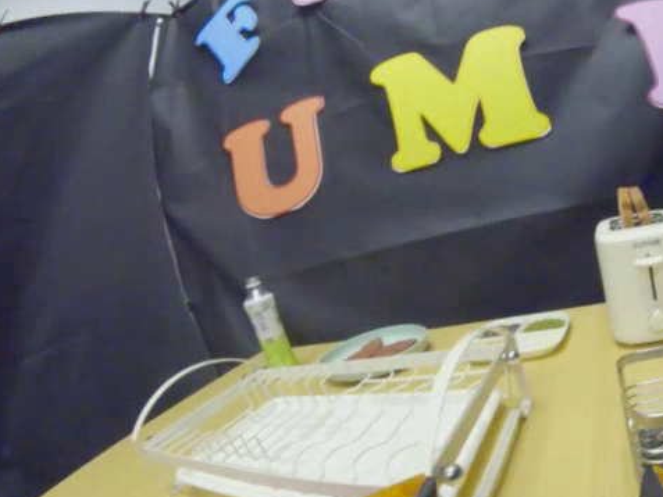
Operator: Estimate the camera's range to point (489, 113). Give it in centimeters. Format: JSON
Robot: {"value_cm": 80.1}
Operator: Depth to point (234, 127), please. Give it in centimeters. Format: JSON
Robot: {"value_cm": 113.9}
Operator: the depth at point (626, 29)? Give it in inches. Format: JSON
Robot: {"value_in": 25.2}
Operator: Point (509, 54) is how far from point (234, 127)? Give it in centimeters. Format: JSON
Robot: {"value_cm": 70.2}
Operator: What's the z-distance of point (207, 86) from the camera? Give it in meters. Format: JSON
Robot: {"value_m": 1.188}
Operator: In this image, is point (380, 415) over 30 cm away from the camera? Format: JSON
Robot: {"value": true}
